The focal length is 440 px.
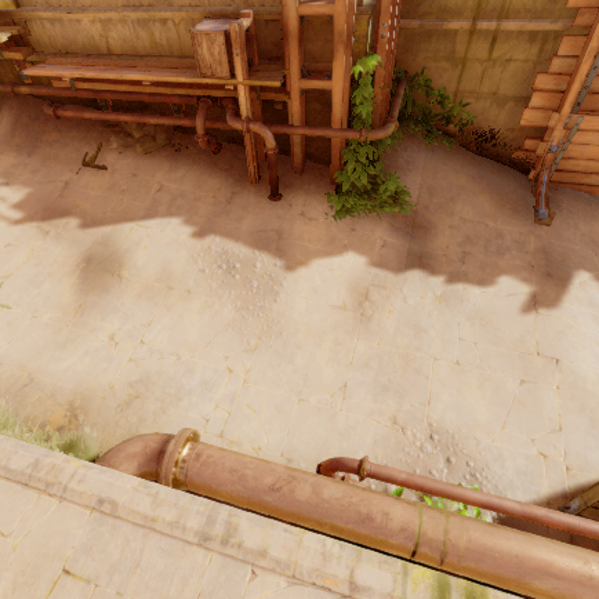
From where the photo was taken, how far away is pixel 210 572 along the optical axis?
3247 millimetres

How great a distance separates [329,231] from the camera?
25.7 ft

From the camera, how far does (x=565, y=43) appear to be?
7744mm

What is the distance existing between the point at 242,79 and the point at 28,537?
649 cm

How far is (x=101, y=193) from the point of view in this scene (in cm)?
801

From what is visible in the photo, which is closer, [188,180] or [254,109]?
[254,109]

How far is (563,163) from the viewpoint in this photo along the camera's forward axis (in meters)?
8.86

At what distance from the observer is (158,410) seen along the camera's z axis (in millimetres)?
5700

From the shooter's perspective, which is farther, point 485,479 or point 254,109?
point 254,109

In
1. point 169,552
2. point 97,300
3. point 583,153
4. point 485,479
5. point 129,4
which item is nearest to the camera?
point 169,552

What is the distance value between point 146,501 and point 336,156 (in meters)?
6.31

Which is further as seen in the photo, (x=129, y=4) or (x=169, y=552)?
(x=129, y=4)

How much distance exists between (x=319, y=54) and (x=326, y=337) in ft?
14.4

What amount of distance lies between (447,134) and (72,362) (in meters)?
8.22

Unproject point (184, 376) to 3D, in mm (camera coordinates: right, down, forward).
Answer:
(-1651, 1096, 6106)

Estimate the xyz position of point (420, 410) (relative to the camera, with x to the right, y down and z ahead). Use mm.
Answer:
(1602, 1513, 6039)

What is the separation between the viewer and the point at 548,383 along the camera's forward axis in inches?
251

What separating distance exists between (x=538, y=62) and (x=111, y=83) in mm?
7508

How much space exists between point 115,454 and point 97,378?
5.38 ft

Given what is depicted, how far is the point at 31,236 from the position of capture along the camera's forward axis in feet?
24.3

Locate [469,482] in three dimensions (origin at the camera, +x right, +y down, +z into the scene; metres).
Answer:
(2.04, 2.23, 5.43)

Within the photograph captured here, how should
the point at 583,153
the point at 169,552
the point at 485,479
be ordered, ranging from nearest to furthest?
the point at 169,552
the point at 485,479
the point at 583,153

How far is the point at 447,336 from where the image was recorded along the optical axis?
22.4 ft
